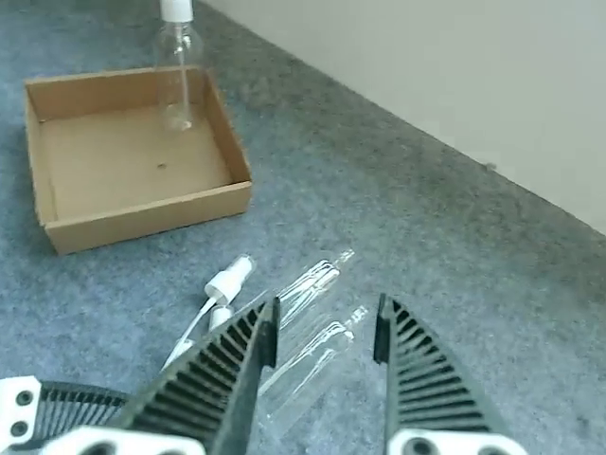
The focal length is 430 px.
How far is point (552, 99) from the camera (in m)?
0.40
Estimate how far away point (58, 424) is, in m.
0.16
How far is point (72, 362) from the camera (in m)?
0.29
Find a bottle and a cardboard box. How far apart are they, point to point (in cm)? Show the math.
Bottle: pixel (180, 47), depth ≈ 34.5 cm
Cardboard box: pixel (116, 177), depth ≈ 37.1 cm
Difference across the image ≈ 11.9 cm
Depth difference = 37.1 - 34.5 = 2.6 cm
Straight-line distance = √(difference across the image² + depth difference²) = √(11.9² + 2.6²) = 12.2 cm
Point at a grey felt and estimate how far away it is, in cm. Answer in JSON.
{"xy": [497, 269], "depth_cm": 40.7}
